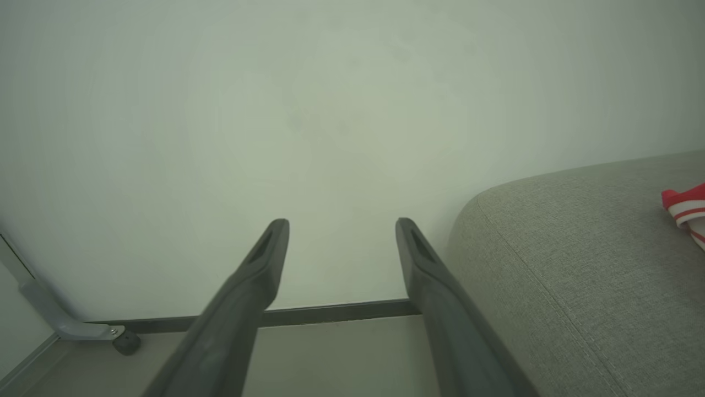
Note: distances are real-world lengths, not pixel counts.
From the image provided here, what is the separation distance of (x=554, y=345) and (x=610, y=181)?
9.41 inches

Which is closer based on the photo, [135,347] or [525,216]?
[525,216]

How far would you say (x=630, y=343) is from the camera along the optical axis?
6.39 inches

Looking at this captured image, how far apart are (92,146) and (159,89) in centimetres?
19.8

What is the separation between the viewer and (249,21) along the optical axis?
365 mm

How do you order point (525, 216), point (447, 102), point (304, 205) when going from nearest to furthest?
1. point (525, 216)
2. point (447, 102)
3. point (304, 205)

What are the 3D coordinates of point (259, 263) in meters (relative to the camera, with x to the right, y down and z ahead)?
(-0.031, 0.015, 0.087)

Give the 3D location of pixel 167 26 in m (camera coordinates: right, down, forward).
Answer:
(-0.269, -0.273, 0.372)

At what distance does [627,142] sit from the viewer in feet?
1.354

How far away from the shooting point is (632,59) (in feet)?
1.163

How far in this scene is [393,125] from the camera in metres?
0.431

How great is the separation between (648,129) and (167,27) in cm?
74.1

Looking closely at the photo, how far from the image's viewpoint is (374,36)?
1.207ft

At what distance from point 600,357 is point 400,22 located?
1.350ft

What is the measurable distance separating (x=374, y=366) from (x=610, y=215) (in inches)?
18.22

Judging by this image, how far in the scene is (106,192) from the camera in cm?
52.5

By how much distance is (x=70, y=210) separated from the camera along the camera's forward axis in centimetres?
55.1

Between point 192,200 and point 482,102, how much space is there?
0.540 m

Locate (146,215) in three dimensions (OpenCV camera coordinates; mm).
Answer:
(-429, -5, 545)

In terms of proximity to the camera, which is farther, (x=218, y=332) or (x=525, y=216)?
(x=525, y=216)

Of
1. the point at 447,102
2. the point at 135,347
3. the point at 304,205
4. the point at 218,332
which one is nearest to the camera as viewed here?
the point at 218,332

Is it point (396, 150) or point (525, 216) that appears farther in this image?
point (396, 150)

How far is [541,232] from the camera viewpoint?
27.5 centimetres
